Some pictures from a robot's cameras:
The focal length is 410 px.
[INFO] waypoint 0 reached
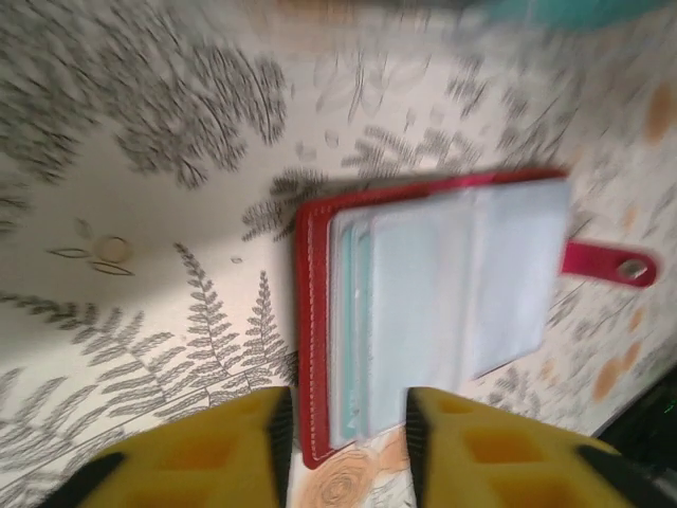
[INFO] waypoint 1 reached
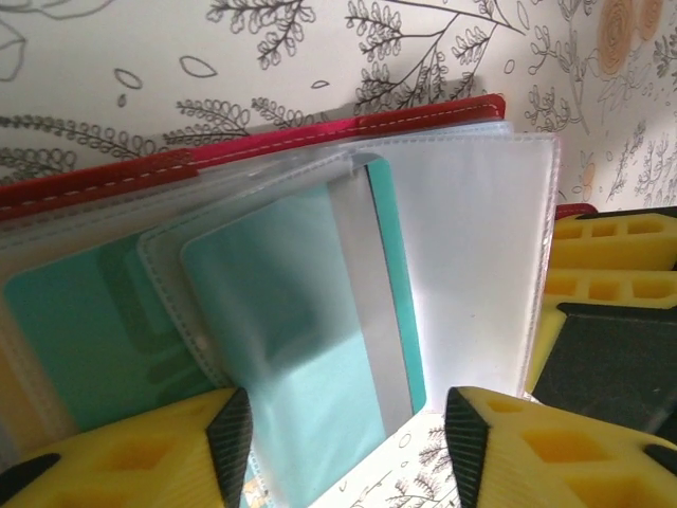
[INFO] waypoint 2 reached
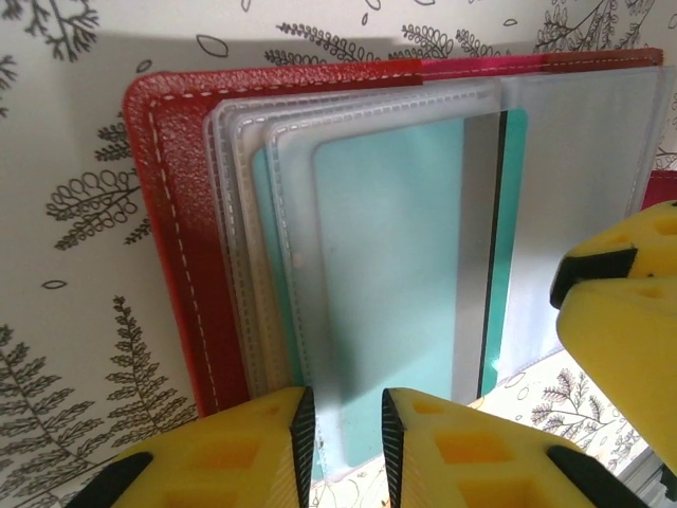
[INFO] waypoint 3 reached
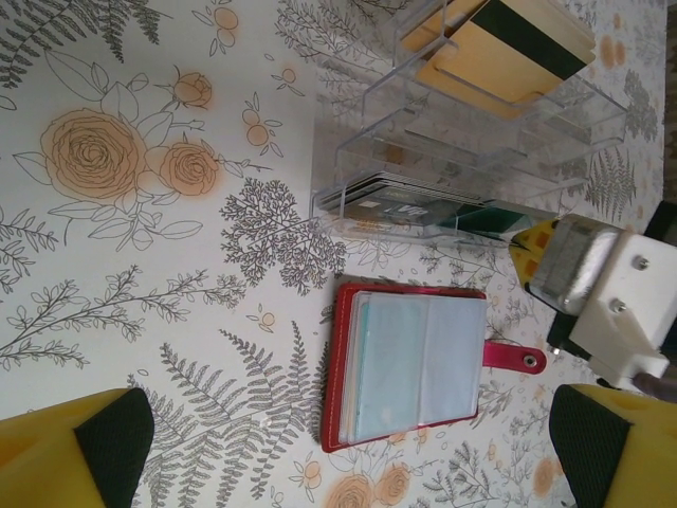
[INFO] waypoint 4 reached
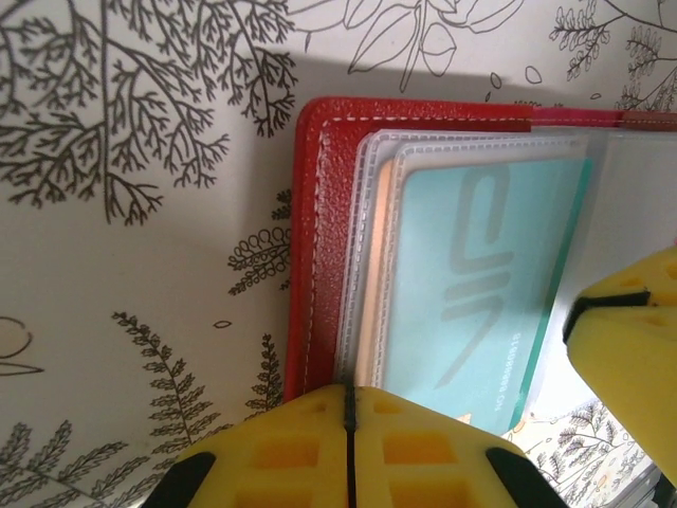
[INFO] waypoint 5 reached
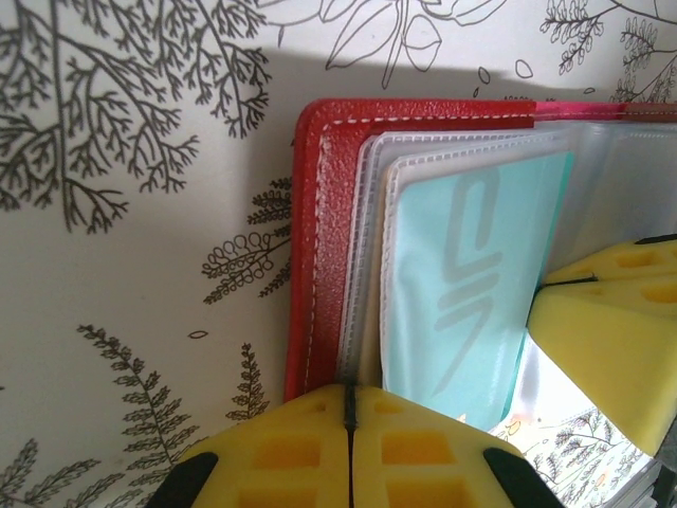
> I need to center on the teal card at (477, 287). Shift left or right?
right
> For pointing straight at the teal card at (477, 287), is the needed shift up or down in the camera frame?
up
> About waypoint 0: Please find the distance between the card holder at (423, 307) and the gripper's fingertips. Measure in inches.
roughly 3.1 inches
